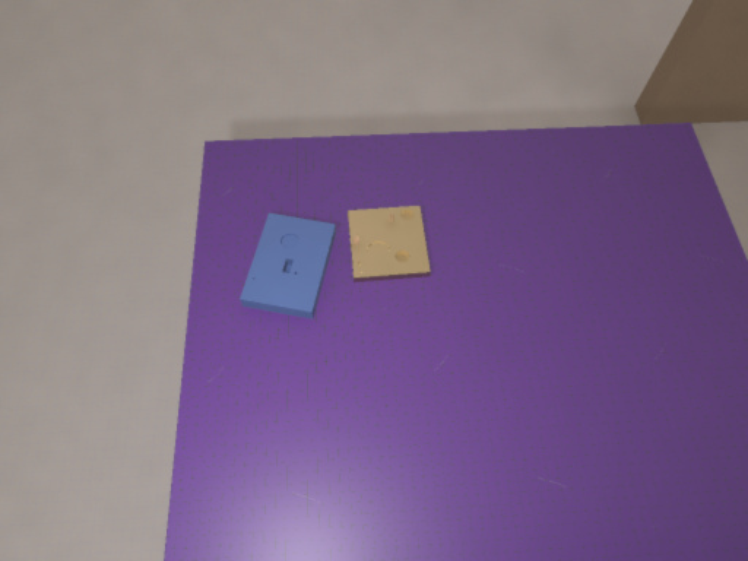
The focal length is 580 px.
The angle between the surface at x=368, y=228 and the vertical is 90 deg.
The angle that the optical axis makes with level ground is 62 deg.
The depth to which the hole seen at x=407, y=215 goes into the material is 1 cm.
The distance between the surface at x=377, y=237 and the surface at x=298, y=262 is 15 cm.
